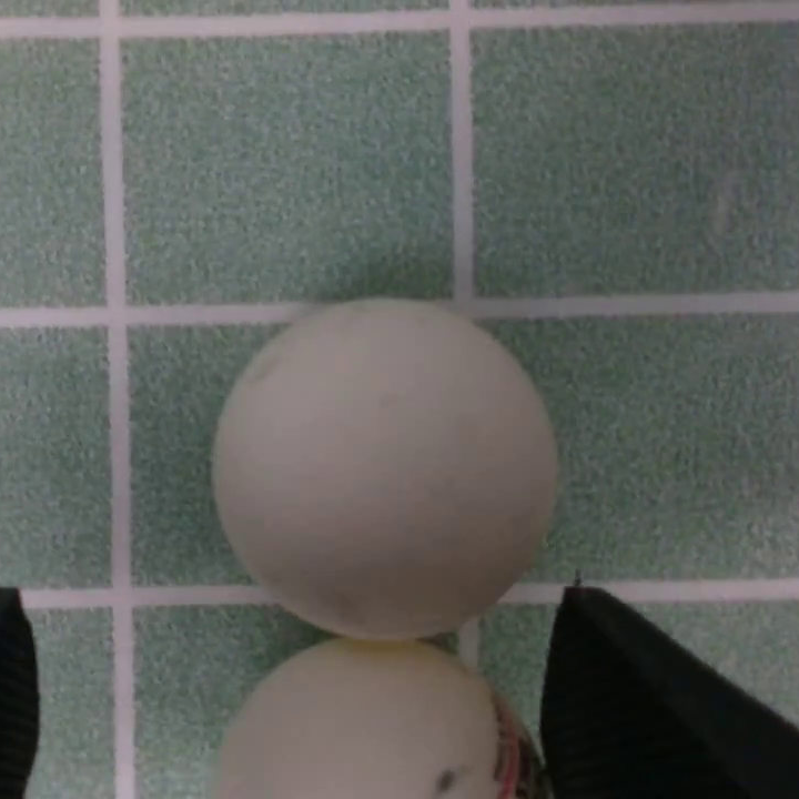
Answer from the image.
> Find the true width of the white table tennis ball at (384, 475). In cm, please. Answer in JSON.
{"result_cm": 3.8}
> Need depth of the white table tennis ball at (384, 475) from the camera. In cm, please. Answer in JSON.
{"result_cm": 10.5}
